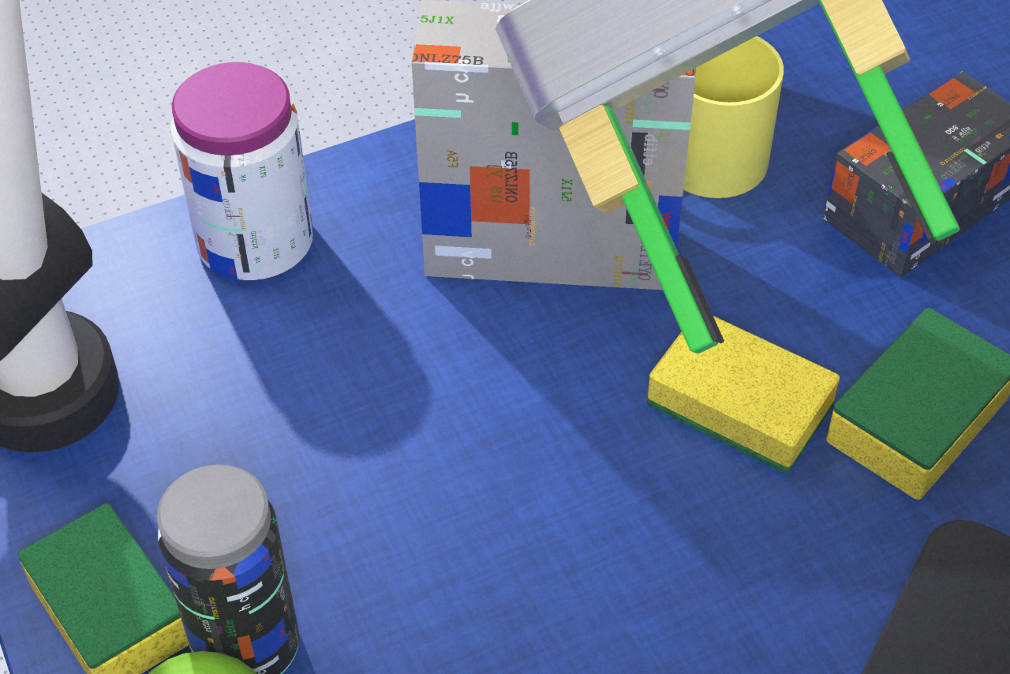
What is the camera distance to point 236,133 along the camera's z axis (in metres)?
1.032

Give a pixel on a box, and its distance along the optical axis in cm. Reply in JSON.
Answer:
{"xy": [524, 170], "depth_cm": 104.7}

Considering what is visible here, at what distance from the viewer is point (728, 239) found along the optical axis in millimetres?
1154

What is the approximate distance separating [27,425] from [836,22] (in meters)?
0.590

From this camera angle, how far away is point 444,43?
99.7 cm

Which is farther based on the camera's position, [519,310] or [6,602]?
[519,310]

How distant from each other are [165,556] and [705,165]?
494mm

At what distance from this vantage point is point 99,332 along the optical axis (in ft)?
3.476

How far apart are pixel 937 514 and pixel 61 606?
20.29 inches

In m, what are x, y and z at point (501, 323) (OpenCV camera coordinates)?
(-0.002, -0.009, 1.106)

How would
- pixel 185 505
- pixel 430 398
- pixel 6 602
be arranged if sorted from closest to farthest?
pixel 185 505
pixel 6 602
pixel 430 398

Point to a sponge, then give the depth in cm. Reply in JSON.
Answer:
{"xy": [745, 395], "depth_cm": 102.8}

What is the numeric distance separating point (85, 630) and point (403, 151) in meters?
0.444

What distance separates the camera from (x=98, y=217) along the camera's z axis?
2118 mm

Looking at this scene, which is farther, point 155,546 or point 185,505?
point 155,546

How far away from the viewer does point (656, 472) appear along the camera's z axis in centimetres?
103.0

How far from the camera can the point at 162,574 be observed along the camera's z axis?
38.77 inches

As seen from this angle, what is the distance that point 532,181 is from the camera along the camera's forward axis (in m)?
1.054

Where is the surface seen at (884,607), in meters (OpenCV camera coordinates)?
(0.220, 0.157, 0.969)
